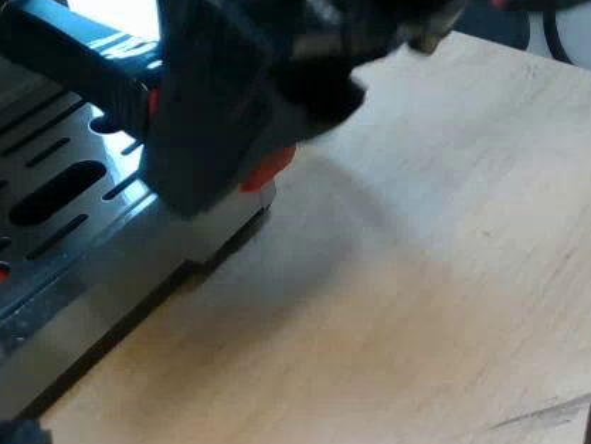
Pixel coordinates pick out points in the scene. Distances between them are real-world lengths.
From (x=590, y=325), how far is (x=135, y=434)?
227mm

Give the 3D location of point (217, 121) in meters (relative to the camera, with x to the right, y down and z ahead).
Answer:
(-0.023, -0.030, 0.258)

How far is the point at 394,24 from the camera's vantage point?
0.831 ft

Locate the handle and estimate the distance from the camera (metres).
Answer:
(64,41), 0.296 metres

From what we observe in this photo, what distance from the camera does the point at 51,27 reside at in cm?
30.1

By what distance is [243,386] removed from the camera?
1.267 ft

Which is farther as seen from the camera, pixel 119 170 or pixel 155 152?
pixel 119 170

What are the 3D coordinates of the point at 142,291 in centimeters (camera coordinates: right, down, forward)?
(-6.9, 3.2, 38.8)

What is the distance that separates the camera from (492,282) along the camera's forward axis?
1.467ft

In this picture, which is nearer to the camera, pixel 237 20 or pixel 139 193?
pixel 237 20

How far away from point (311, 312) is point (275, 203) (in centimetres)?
9.0

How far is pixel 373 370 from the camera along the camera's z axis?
15.63 inches

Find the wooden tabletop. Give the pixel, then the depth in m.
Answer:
[440, 290], 0.442 m

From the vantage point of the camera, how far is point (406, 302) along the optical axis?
1.421 ft

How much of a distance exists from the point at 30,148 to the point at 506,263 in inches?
9.90

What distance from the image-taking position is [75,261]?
0.363 metres

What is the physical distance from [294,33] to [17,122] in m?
0.248

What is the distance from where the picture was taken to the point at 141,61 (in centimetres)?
28.4

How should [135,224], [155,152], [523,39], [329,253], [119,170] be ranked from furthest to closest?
[523,39] > [329,253] > [119,170] > [135,224] > [155,152]
